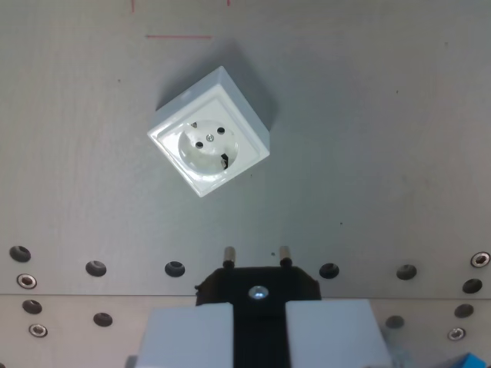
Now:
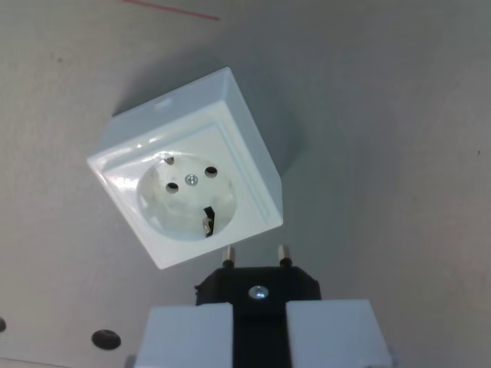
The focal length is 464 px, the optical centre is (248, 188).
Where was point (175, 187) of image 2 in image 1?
[201, 144]
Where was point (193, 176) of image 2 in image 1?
[211, 135]
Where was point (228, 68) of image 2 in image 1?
[221, 66]
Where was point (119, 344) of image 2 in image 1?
[183, 272]
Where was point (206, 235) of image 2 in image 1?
[224, 168]
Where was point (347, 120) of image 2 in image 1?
[304, 85]
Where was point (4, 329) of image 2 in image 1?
[105, 272]
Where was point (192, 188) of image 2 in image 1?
[211, 143]
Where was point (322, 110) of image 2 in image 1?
[287, 81]
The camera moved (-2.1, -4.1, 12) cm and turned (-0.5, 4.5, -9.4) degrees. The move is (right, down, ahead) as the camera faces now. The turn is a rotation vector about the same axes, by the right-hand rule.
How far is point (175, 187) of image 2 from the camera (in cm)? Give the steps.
In image 1: (201, 144)
Lens distortion: small
With the camera's turn undone = (201, 144) rotated by (0.5, -4.5, 9.4) degrees = (172, 129)
Shift in y = 129 - 187 = -58 px
Pixels from centre = 129 - 188 = -59 px
Depth = (focal length * move down - pixels from centre * move ahead) / shift = (464 * (-4.1) - (-59) * 12) / (-58) = (-1902.4 - (-708)) / (-58) = -1194.4 / (-58) = 20.6 cm
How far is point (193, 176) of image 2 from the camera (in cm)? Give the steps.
In image 1: (211, 135)
Lens distortion: small
With the camera's turn undone = (211, 135) rotated by (0.5, -4.5, 9.4) degrees = (184, 122)
Shift in y = 122 - 176 = -54 px
Pixels from centre = 122 - 188 = -66 px
Depth = (focal length * move down - pixels from centre * move ahead) / shift = (464 * (-4.1) - (-66) * 12) / (-54) = (-1902.4 - (-792)) / (-54) = -1110.4 / (-54) = 20.6 cm
